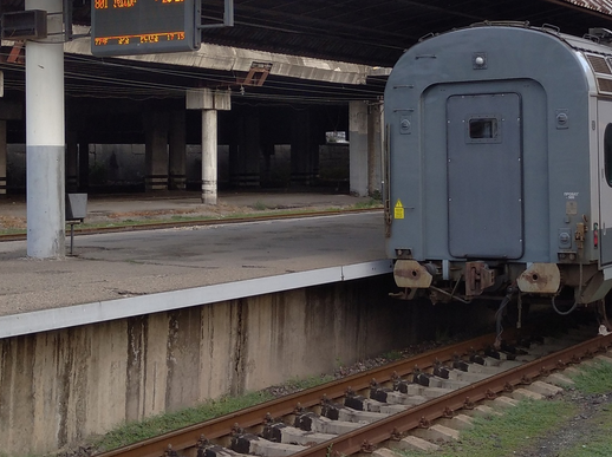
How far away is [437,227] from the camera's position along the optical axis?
1176cm

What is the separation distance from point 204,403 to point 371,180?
34.3 m

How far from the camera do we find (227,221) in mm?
26299

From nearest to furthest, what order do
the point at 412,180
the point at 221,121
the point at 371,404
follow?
the point at 371,404 → the point at 412,180 → the point at 221,121

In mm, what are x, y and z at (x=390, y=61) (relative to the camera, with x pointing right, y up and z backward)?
(1562, 3085, -19262)

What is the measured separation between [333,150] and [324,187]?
9.21 meters

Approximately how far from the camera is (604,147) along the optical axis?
10.9 m

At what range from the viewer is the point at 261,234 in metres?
18.7

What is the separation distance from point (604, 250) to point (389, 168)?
8.73ft

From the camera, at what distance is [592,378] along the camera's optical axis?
10.7 m

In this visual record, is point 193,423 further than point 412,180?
No

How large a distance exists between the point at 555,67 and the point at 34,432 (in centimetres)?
616

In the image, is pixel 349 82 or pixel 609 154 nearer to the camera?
pixel 609 154

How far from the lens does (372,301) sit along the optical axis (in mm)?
13311

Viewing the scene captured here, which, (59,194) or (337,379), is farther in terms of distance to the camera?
(59,194)

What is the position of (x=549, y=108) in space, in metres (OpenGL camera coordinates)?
(2.58, 1.27, -10.90)

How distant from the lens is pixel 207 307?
1090 centimetres

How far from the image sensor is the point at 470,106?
11.6 metres

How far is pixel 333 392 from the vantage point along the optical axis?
10.2 m

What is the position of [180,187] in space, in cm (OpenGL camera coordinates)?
(-602, 205, -5166)

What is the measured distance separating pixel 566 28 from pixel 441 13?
3243 millimetres

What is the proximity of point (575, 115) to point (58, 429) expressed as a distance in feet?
19.1

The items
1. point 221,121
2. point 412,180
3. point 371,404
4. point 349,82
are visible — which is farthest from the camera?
point 221,121
